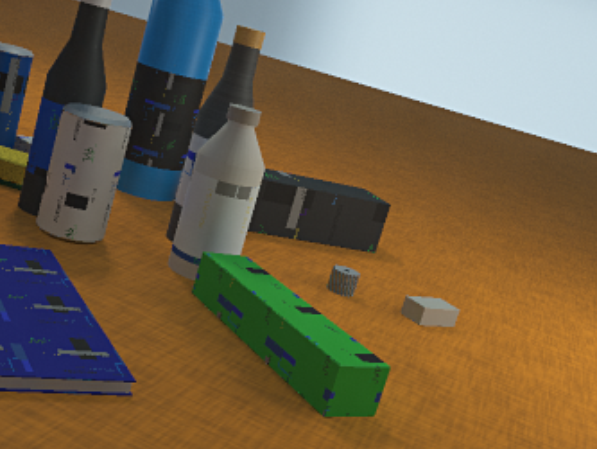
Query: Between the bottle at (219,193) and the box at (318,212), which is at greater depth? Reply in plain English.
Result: As for the bottle at (219,193) and the box at (318,212), the farther away is the box.
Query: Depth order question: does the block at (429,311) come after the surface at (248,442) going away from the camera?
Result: Yes.
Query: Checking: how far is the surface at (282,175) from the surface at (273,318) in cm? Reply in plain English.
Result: The surface at (273,318) lies at a distance from the surface at (282,175) of about 43.9 centimetres.
